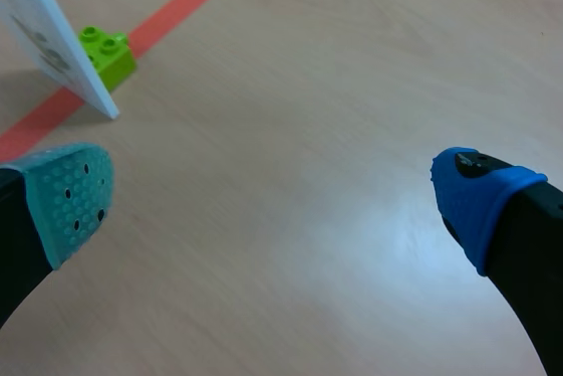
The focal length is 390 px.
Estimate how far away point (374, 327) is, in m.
0.202
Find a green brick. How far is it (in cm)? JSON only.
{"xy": [112, 58], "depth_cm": 23.5}
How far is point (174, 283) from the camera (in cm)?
20.6
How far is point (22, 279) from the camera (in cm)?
8.4
